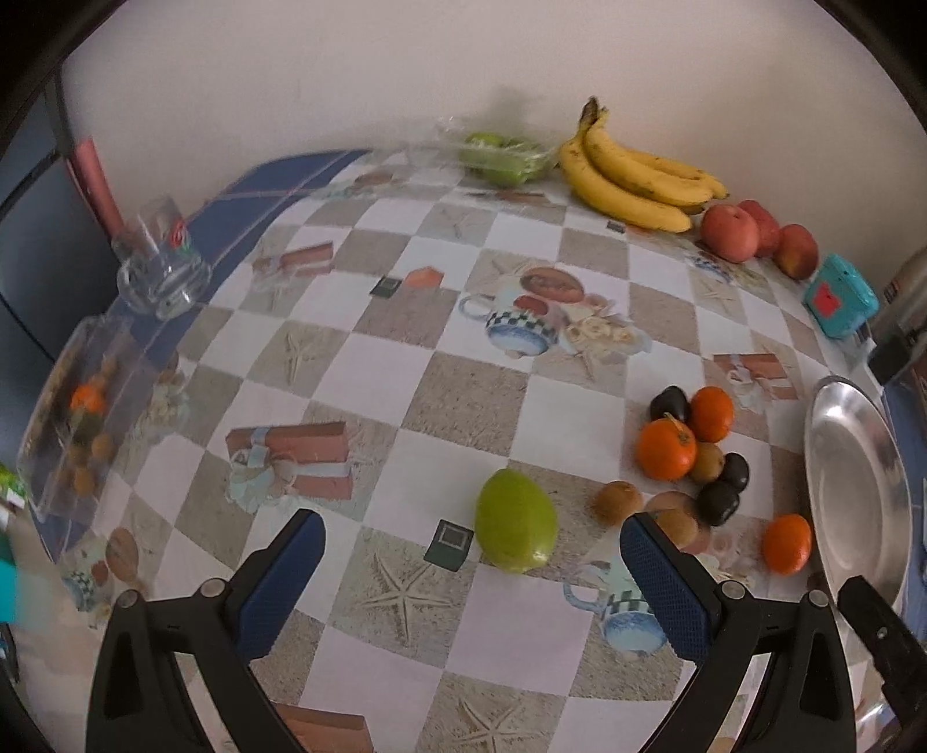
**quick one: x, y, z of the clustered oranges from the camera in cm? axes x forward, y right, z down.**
(17.2, 10.8, 2.3)

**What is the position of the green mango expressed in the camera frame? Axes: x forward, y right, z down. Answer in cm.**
(14.9, 2.0, 5.0)

